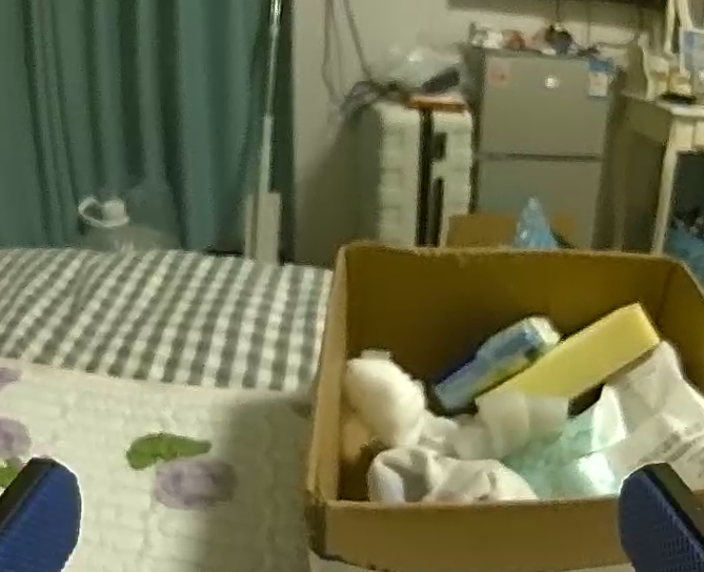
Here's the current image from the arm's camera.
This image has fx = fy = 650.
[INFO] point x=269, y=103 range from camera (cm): 210
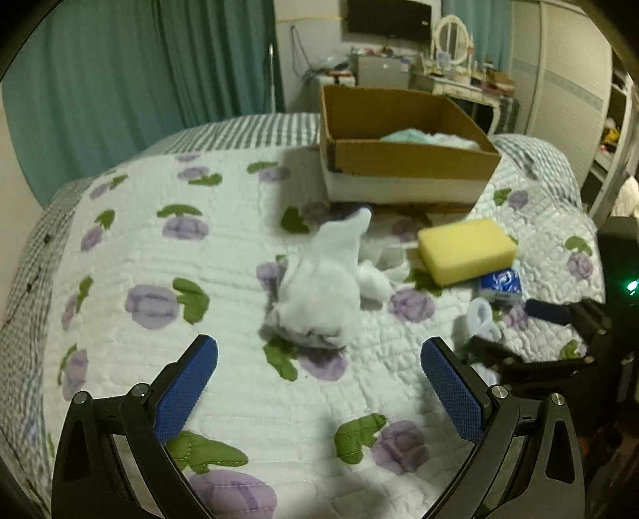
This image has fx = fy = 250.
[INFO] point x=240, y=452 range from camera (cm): 11
